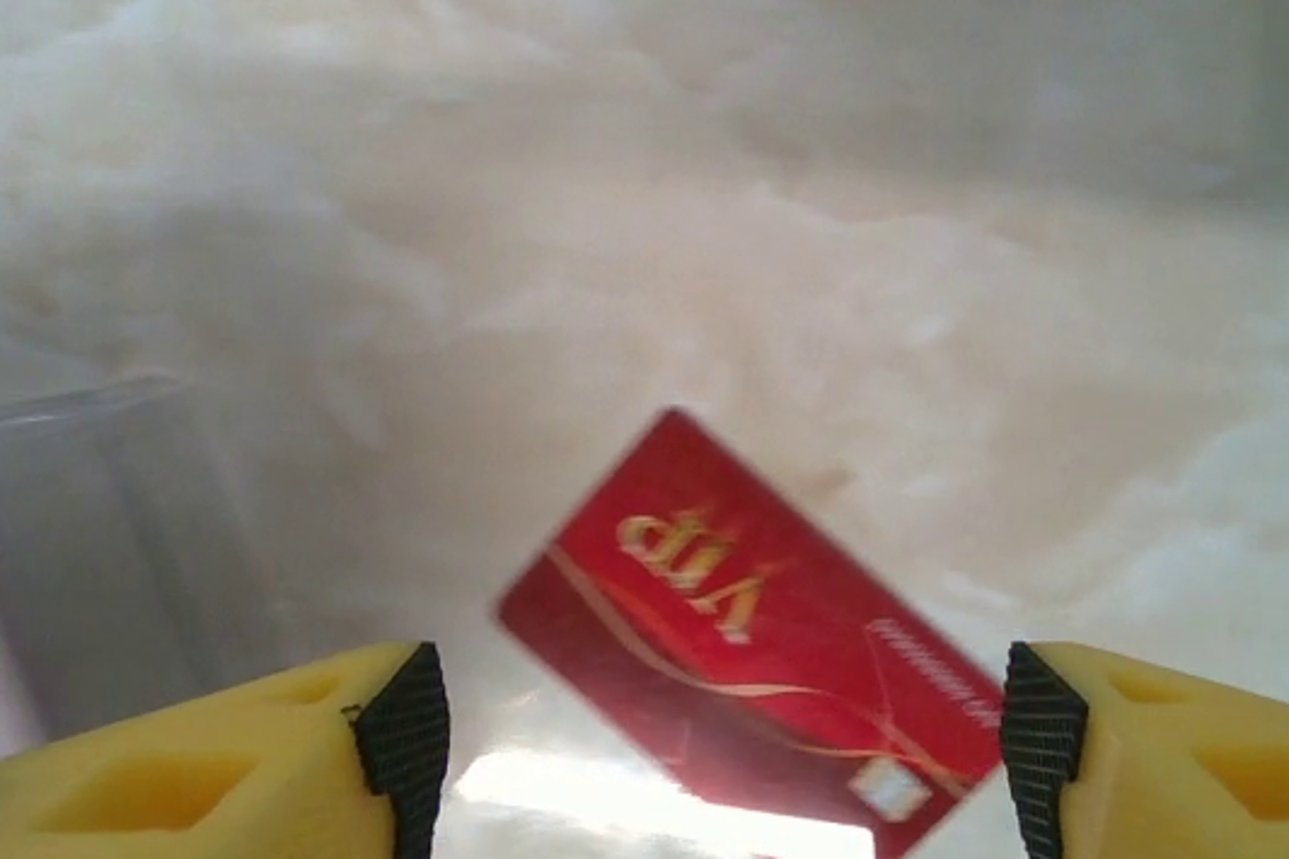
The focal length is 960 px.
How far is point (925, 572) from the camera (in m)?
0.16
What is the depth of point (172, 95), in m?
0.17
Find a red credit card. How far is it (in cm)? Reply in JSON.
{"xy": [808, 712], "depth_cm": 17.0}
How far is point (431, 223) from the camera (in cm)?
16.9
